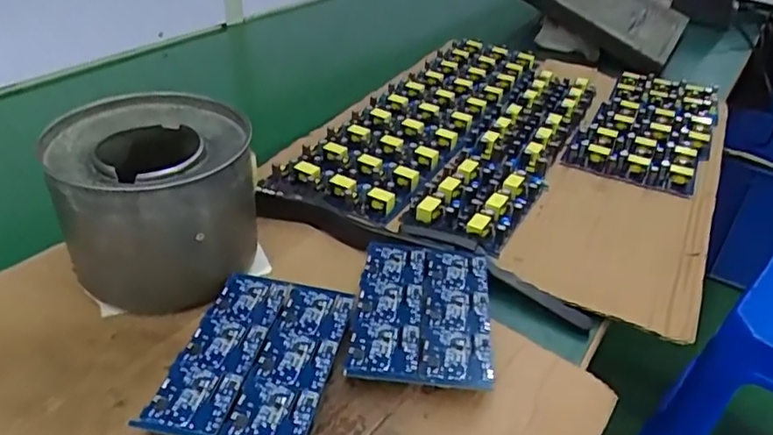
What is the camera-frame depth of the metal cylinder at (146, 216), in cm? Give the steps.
Edges: (149, 92), (149, 315)
Actual size across the line of sight ≈ 16.8 cm
Size in the image = 315 − 92 = 223 px
Focal length ≈ 580 px
Distance = focal length × actual size ÷ size in the image = 580 × 16.8 ÷ 223 = 43.7 cm
